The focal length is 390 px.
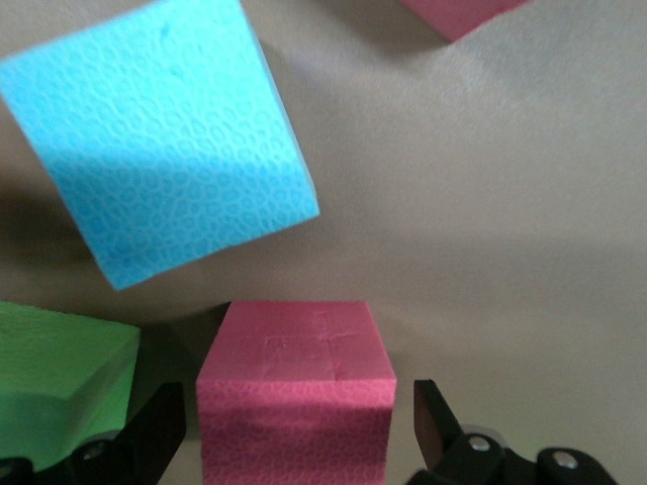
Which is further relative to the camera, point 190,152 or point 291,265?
point 291,265

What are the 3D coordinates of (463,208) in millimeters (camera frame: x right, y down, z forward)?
(58, -15, 166)

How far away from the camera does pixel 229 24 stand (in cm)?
8.7

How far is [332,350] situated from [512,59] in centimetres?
13.0

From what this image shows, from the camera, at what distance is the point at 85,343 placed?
0.146m

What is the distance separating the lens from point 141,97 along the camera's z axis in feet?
0.294

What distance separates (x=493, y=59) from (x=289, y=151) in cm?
10.5

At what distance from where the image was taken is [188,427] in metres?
0.182

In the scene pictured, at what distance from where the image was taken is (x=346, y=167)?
0.518ft

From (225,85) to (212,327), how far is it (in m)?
0.112

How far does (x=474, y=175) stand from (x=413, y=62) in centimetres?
5.2

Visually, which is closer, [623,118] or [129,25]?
[129,25]

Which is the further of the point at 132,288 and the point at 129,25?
the point at 132,288

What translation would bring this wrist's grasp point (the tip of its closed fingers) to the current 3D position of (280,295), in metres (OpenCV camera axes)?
(-0.009, -0.037, 0.006)

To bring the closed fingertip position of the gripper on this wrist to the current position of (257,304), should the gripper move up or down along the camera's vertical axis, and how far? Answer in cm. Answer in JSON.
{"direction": "up", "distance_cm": 3.4}

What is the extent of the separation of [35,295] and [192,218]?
4.40 inches

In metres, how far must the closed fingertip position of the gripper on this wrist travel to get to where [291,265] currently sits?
0.051

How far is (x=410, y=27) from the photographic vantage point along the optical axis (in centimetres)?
14.6

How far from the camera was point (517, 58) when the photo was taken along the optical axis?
0.151 m

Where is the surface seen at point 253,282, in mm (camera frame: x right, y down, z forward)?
(-31, 16, 167)

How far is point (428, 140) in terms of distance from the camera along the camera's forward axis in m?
0.157

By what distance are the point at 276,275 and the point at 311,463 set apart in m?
0.074

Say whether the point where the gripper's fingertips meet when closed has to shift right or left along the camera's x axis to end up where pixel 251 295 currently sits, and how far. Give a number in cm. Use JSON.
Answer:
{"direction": "left", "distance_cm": 2.1}

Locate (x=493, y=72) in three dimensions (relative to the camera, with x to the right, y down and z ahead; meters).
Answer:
(0.066, -0.067, 0.152)

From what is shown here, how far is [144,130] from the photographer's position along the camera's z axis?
0.091 m
